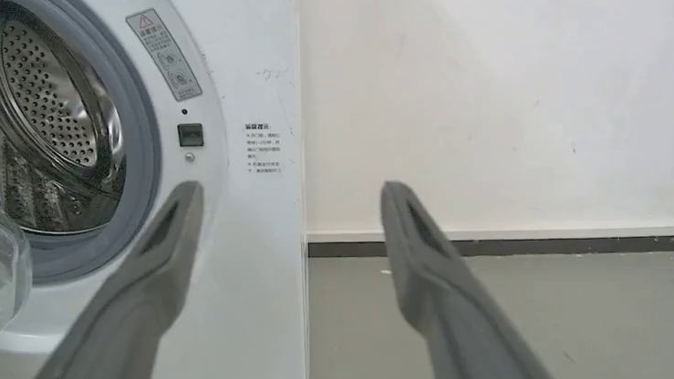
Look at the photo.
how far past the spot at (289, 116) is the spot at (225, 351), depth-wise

roughly 0.114 metres

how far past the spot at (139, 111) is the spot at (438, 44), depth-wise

roughly 0.467 metres

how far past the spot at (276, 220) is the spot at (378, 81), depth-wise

roughly 0.456 metres

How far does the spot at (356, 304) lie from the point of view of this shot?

roughly 0.924 metres

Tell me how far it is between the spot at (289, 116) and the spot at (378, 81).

roughly 0.535 metres

